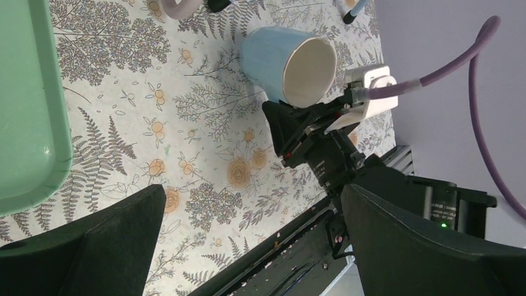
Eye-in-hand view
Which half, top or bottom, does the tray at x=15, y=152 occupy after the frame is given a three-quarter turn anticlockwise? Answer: top
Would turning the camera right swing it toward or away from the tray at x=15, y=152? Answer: away from
